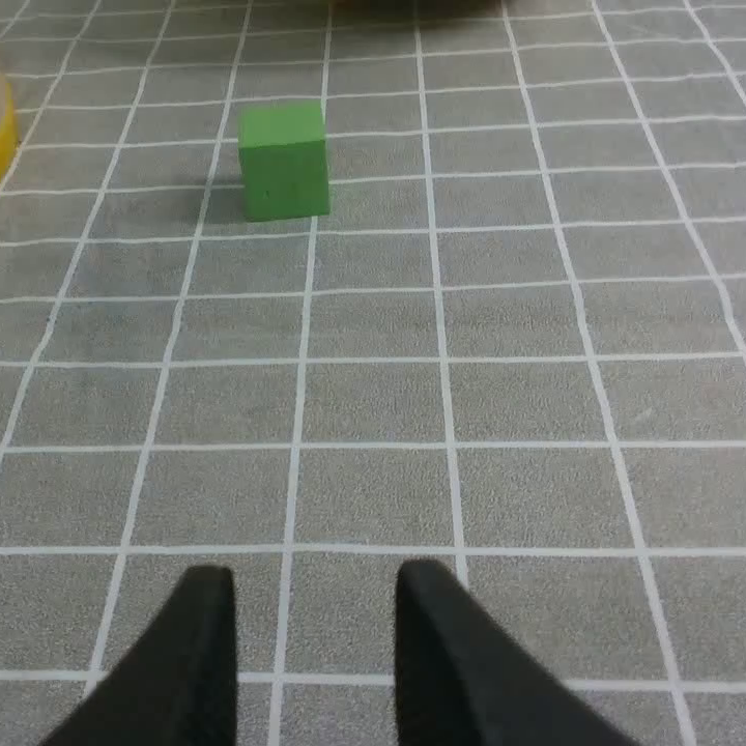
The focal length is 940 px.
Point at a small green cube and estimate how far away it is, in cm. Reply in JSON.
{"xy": [285, 160], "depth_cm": 37.3}
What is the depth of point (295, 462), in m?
0.29
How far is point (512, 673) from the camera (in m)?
0.09
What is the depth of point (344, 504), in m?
0.28
